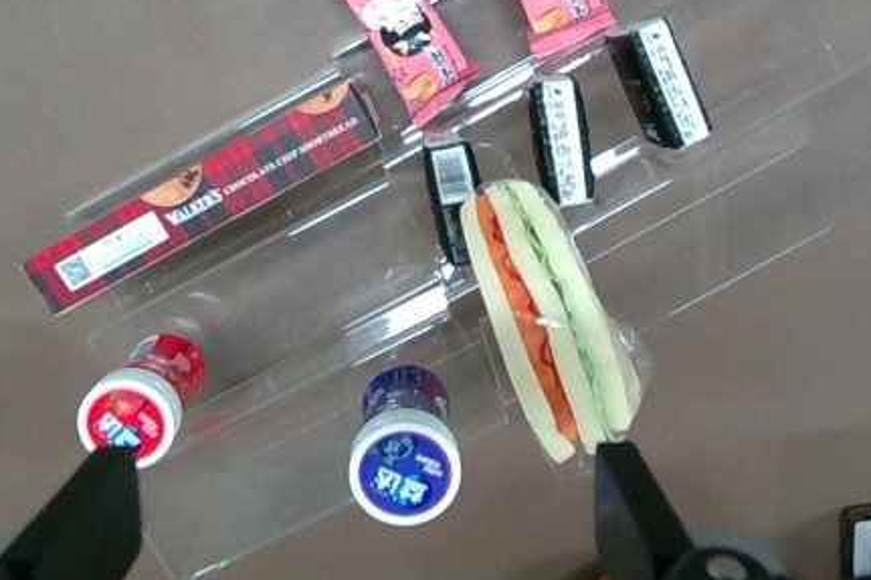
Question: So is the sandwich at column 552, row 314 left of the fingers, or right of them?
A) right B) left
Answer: A

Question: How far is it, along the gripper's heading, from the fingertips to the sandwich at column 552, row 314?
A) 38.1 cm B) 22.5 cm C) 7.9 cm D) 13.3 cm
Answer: B

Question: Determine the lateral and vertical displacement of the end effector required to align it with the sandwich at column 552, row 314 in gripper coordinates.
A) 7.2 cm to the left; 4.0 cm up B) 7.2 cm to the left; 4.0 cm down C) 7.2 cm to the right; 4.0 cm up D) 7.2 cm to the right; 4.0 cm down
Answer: D

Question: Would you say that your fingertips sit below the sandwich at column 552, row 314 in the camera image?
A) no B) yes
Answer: B

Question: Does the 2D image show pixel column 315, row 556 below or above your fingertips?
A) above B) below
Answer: B

